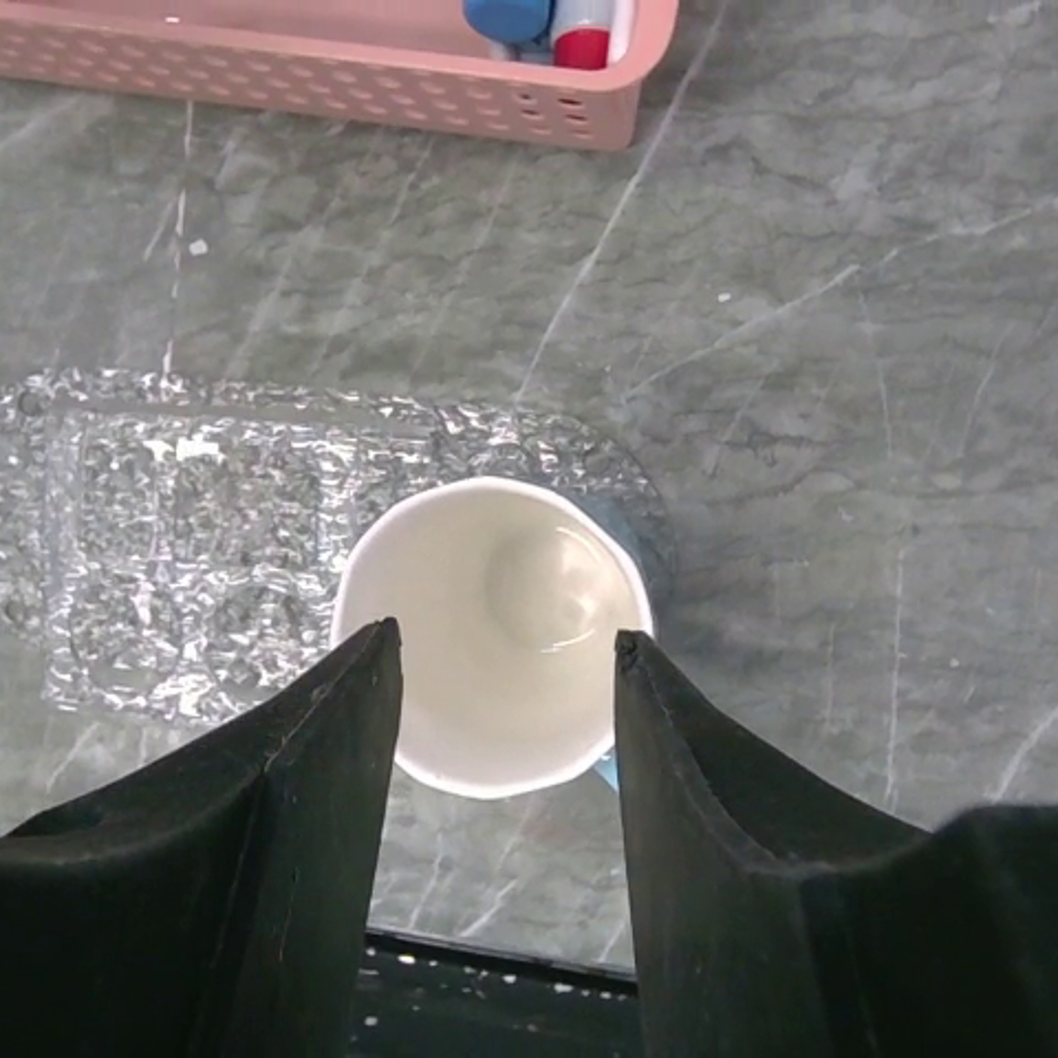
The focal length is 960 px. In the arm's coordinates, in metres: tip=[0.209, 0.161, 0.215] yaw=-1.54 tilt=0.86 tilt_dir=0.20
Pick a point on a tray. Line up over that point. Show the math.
Tray: at (139, 552)
Spot straight below the gripper: (624, 564)
Error right in the image ≈ -0.194 m
Error up in the image ≈ 0.002 m
Image right, in the arm's axes = (cos(yaw), sin(yaw)) = (cos(-1.54), sin(-1.54)) = (0.031, -1.000)
Image up, in the arm's axes = (-sin(yaw), cos(yaw)) = (1.000, 0.031)
Move = error right × image right + error up × image up = -0.194 × (0.031, -1.000) + 0.002 × (1.000, 0.031) = (-0.004, 0.194) m
Target = tip + move = (0.209, 0.161) + (-0.004, 0.194) = (0.205, 0.355) m
Distance to move = √((-0.004)² + 0.194²) = 0.194 m
Lined up before the move (within 0.02 m)? 0.194 ≥ 0.02, so no
